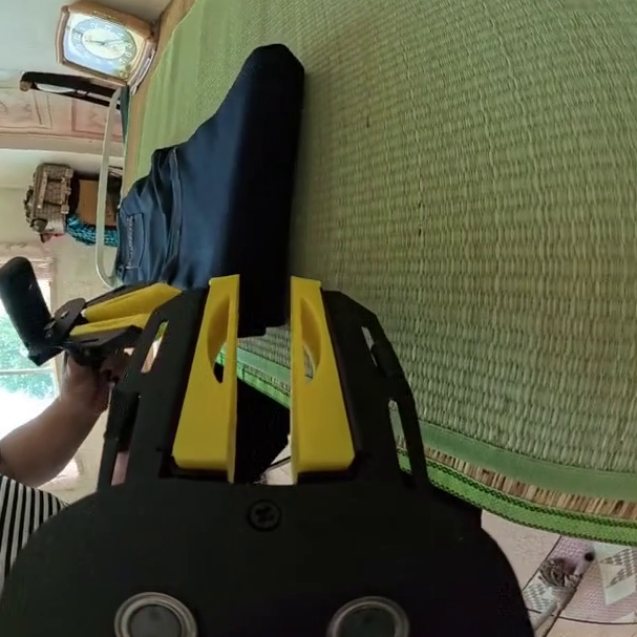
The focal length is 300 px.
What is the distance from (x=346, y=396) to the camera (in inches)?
3.13

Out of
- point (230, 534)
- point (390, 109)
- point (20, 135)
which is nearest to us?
point (230, 534)

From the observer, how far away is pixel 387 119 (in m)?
0.199

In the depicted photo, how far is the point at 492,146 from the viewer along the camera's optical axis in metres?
0.148

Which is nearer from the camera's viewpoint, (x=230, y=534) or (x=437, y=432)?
(x=230, y=534)

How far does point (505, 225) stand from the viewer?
152 millimetres

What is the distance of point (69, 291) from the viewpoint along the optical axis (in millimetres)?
2917

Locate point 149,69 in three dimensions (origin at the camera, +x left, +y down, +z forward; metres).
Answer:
(0.654, -1.010, 0.809)

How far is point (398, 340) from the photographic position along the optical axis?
218 millimetres

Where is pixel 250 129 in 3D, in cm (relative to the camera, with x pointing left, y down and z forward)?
(5.8, -17.1, 23.2)

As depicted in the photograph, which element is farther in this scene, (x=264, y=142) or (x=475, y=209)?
(x=264, y=142)

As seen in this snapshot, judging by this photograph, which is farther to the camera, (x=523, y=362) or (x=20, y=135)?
(x=20, y=135)

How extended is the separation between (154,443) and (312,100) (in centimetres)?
31.8

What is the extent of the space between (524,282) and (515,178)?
59 millimetres

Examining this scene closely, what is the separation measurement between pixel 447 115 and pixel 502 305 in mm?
128

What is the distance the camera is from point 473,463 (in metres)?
0.177

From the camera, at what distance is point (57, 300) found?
110.33 inches

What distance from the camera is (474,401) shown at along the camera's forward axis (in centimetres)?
17.7

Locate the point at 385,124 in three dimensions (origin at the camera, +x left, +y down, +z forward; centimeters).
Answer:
(-5.8, -14.8, 20.1)

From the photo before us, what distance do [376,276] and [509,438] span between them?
0.147 metres

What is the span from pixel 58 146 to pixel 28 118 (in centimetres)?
49.6

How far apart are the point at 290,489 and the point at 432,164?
20.4cm

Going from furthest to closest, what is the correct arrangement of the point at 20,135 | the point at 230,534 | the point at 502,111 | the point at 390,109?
the point at 20,135, the point at 390,109, the point at 502,111, the point at 230,534
